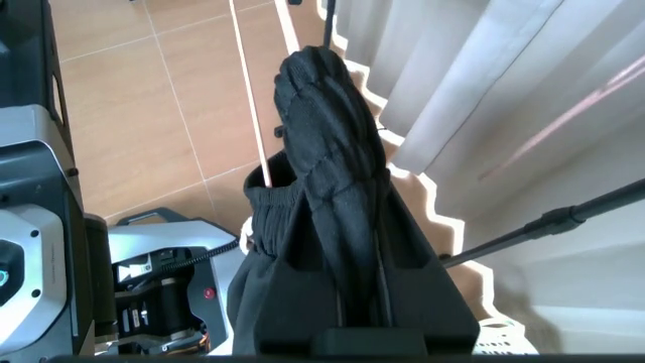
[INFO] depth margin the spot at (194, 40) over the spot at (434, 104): 53 cm
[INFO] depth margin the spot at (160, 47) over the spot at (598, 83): 92 cm
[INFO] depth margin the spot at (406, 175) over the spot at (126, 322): 58 cm
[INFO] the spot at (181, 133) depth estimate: 136 cm
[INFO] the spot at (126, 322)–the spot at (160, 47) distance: 124 cm
